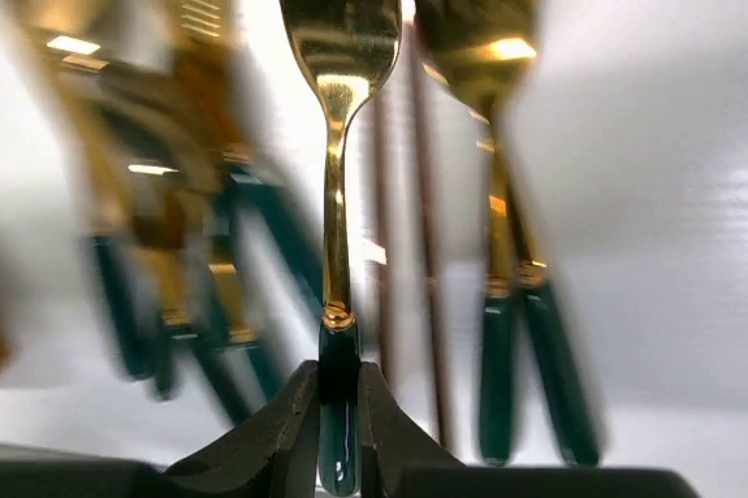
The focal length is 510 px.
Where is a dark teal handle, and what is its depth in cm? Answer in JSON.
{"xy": [573, 423], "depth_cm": 17.5}
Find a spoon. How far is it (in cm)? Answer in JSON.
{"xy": [344, 42], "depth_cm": 11.3}
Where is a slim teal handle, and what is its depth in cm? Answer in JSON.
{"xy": [338, 343], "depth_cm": 13.3}
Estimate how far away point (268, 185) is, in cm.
16.3
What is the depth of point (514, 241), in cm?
15.1
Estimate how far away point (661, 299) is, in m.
0.151
